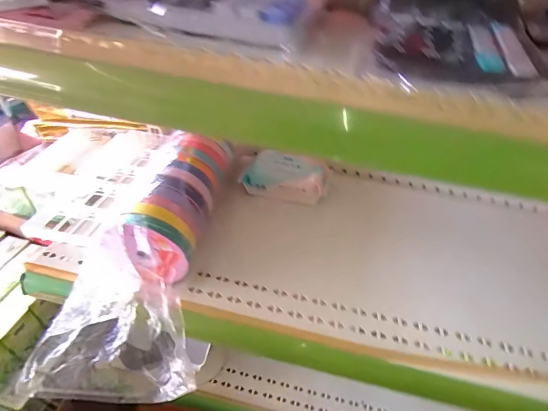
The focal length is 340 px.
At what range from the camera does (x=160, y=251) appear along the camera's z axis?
39.3 cm

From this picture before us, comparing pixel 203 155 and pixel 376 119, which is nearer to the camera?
pixel 376 119

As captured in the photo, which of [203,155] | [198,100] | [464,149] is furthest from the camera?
[203,155]

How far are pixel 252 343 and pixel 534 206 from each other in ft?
1.769

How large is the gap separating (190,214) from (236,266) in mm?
145

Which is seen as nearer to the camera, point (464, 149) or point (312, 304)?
point (464, 149)

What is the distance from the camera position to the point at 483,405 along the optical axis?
1.142 ft

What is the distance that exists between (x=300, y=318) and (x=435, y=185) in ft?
1.219

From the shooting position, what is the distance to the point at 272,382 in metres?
0.616

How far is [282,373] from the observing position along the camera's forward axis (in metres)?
0.627

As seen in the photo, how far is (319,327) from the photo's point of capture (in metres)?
0.398

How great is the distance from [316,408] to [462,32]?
58.9cm

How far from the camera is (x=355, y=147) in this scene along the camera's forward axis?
19.5 cm

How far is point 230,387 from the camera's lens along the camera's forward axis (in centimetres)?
60.9

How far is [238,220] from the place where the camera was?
20.98 inches

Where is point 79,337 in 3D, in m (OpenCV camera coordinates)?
(-0.191, 0.131, 0.355)

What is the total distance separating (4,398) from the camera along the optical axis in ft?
1.746

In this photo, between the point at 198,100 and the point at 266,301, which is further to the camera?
the point at 266,301

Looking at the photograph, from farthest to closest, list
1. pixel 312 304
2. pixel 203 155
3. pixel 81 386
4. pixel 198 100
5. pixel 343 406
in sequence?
pixel 343 406 → pixel 203 155 → pixel 312 304 → pixel 81 386 → pixel 198 100

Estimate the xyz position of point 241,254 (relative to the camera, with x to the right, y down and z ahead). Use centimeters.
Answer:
(-4.9, 7.8, 54.7)

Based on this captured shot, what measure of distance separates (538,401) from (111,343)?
1.455 ft

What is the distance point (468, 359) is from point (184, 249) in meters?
0.342

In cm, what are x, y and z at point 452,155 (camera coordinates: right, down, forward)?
(9.9, -2.8, 18.2)
